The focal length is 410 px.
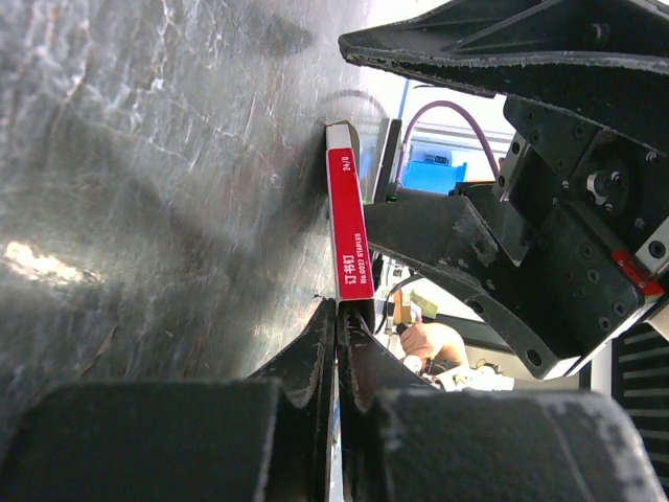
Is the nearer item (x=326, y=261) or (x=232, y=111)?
(x=232, y=111)

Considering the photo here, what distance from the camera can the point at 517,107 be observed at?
178mm

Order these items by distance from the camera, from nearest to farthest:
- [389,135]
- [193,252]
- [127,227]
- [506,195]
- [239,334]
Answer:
1. [127,227]
2. [193,252]
3. [239,334]
4. [506,195]
5. [389,135]

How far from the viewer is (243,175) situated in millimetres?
100

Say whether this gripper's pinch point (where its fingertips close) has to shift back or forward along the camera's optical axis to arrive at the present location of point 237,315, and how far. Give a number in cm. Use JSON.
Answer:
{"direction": "back", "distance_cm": 3.6}

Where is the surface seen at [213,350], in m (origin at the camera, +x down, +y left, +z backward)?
(0.025, 0.032, -0.101)

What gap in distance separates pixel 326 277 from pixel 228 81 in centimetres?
15.5

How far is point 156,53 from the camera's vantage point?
0.062 meters

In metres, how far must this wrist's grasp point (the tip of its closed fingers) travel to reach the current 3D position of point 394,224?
0.070

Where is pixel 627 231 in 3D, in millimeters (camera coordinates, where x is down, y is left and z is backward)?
(-8, -108, -153)

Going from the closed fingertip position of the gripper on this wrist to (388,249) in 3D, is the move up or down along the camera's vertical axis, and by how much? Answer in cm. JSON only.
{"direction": "up", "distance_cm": 2.1}

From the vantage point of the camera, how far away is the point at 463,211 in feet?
0.696

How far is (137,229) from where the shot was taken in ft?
0.213

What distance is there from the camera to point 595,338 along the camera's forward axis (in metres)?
0.158

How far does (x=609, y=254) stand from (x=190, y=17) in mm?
151

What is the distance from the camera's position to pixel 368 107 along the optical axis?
268 millimetres

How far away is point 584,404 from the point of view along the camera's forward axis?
3.3 cm

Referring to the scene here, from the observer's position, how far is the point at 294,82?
123mm

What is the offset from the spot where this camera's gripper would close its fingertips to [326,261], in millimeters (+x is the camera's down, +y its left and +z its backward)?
(-14, 5, -74)

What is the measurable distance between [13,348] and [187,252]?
0.120 feet

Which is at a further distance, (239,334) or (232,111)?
(239,334)

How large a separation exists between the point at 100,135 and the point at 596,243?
160 millimetres

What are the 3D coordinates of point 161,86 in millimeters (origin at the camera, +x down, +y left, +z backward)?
(-26, 28, -64)

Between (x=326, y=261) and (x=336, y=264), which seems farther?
(x=326, y=261)

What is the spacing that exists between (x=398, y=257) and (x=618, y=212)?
8.9 centimetres

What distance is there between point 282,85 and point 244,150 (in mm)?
28

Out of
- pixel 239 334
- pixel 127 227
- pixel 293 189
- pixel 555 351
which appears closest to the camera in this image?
pixel 127 227
